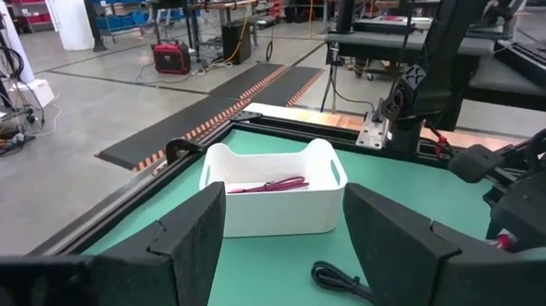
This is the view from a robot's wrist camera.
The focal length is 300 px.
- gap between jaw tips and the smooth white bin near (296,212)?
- 11.6 inches
